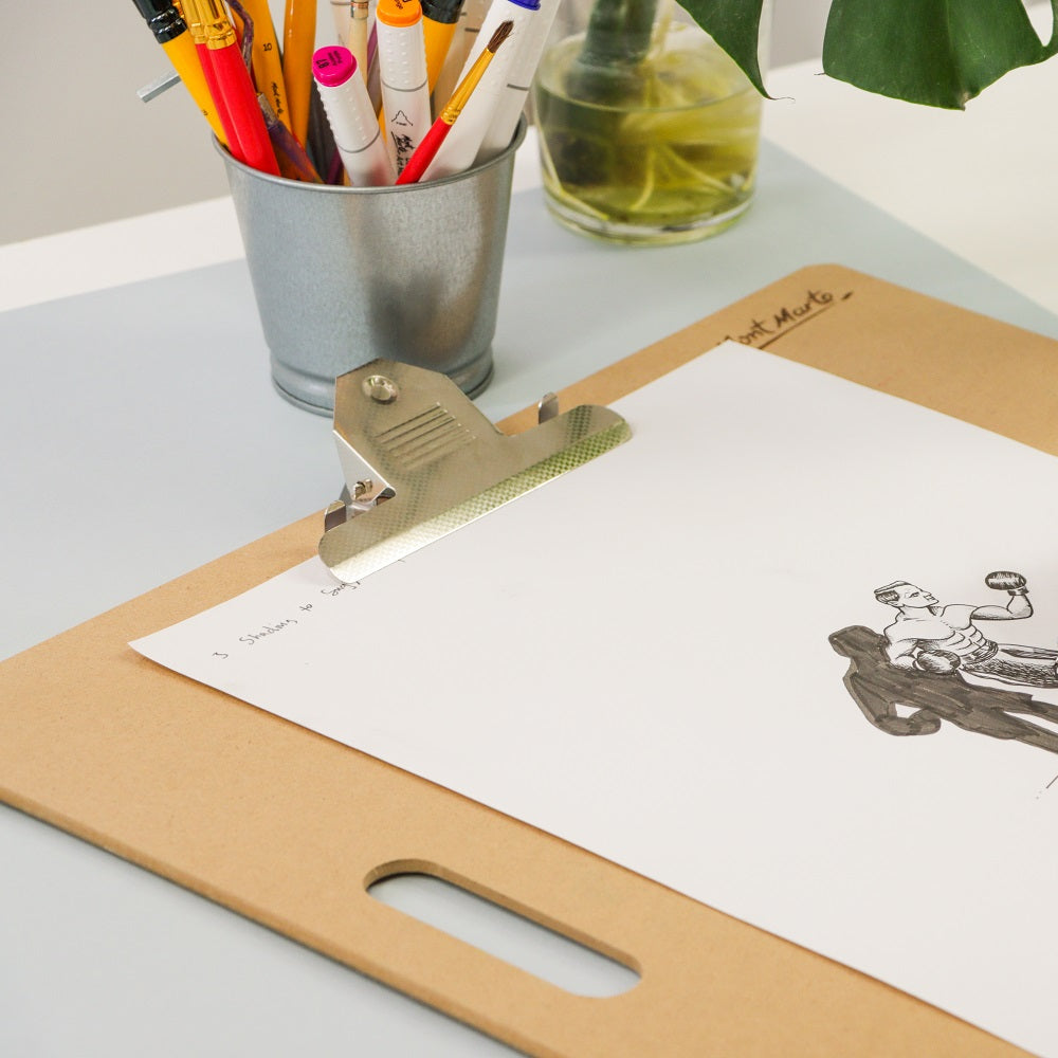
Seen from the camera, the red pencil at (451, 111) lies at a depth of 912 millimetres.
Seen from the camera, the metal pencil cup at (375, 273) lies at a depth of 922 millimetres.
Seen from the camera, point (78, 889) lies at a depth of 743 millimetres.
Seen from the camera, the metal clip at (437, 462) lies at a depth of 893 millimetres.
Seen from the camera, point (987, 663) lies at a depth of 827 millimetres.
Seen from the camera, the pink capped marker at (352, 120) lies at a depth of 889 millimetres.
